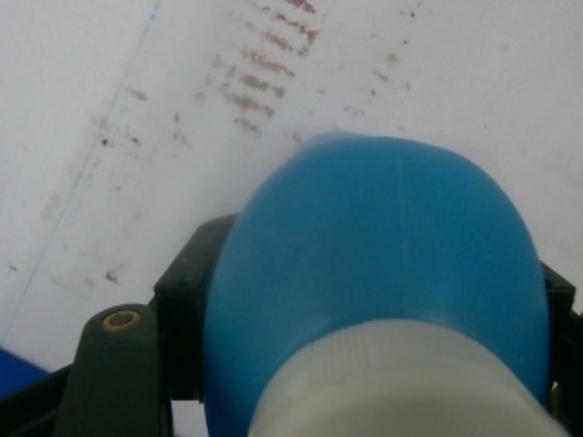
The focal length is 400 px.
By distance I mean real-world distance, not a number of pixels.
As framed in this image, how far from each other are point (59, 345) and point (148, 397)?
23.2cm

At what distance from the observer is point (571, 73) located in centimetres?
20.4

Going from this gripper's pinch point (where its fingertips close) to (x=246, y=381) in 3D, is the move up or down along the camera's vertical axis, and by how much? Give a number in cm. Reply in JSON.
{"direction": "down", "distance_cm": 2.0}

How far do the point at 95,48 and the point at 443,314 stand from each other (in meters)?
0.223

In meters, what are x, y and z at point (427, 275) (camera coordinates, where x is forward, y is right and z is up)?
(0.068, 0.024, -0.010)

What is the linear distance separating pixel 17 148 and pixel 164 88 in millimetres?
91

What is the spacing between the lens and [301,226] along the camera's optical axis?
7.5 cm

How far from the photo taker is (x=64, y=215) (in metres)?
0.231

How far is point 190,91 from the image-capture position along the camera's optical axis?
0.214m

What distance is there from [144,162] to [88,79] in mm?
53

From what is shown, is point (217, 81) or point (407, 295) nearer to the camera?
point (407, 295)

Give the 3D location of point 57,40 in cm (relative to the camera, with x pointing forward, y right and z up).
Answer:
(21.3, -12.4, 9.4)

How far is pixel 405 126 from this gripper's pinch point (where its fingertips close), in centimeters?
12.4

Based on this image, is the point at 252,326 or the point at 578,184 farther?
the point at 578,184

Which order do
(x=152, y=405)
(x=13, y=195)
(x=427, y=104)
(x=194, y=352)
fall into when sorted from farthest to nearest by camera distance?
(x=13, y=195), (x=427, y=104), (x=194, y=352), (x=152, y=405)

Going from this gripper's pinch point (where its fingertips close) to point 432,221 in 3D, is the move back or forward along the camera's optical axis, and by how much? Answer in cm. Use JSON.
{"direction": "back", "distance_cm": 4.0}

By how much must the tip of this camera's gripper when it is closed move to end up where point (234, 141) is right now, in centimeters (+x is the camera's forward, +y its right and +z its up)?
(10.5, -4.5, 5.0)

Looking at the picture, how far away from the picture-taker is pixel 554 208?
21.7 cm

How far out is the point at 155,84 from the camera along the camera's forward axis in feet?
0.704

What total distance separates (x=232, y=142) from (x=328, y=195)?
0.151 meters

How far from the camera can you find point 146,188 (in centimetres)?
22.5

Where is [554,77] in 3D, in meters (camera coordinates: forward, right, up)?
(0.205, 0.141, 0.075)

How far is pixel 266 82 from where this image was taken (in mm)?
211

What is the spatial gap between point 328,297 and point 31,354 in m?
0.256

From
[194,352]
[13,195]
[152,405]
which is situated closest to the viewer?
[152,405]

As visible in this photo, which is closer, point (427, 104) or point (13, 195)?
point (427, 104)

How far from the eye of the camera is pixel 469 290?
0.224ft
